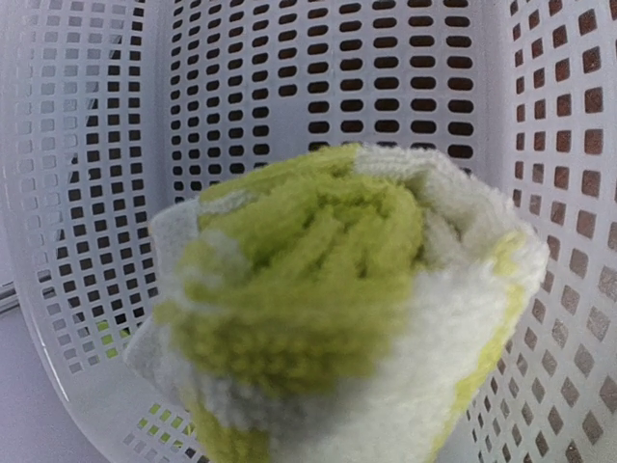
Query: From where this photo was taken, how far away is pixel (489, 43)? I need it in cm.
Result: It's about 10.6 cm away.
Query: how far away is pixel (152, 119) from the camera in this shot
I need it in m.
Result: 0.181 m.
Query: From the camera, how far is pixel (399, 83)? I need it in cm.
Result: It's 12.6 cm away.
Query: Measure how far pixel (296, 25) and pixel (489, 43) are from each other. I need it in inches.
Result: Approximately 3.5 in.
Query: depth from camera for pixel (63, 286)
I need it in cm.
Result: I'd estimate 15.1 cm.
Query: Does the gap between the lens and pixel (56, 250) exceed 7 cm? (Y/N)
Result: Y
